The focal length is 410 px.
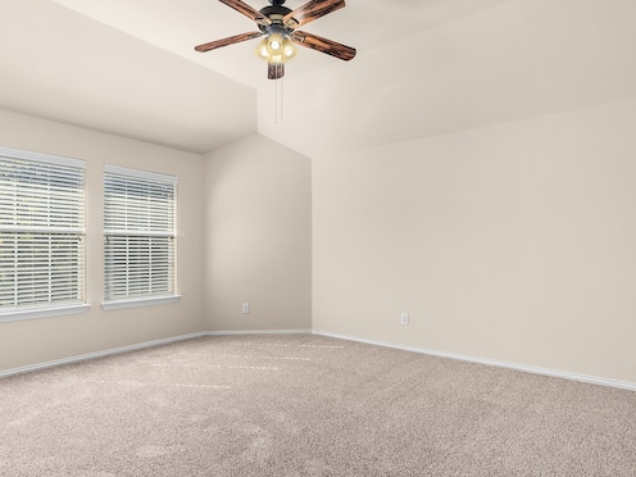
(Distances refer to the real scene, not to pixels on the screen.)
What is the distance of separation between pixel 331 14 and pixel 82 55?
196 cm

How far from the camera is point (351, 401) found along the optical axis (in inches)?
120

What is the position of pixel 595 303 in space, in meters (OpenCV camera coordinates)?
(2.33, 0.55, 3.55)

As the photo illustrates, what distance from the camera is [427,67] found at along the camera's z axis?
3563mm

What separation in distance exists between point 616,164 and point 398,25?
2.10 m

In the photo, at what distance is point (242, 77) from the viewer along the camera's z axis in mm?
4059

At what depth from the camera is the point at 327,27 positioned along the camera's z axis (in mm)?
3110

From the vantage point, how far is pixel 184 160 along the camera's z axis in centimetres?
529

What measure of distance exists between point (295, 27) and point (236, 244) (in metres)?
3.29

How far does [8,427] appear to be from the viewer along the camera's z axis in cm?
256

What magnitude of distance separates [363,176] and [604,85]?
7.90ft

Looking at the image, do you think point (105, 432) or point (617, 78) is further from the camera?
point (617, 78)

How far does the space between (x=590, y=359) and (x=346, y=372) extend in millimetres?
2064

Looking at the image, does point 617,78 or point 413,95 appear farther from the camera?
point 413,95

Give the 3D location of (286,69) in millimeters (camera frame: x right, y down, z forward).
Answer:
(-299, -1579, 3896)

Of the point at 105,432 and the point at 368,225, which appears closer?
the point at 105,432

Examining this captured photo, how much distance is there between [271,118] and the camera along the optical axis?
495cm

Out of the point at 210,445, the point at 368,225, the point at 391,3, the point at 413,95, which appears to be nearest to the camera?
the point at 210,445

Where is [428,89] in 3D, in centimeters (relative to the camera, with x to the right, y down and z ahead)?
(101, -136, 383)

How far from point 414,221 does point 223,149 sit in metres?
2.66

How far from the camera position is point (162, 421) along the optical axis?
268cm

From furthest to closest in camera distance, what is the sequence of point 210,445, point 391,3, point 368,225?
point 368,225, point 391,3, point 210,445

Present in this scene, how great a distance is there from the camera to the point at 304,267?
17.7ft
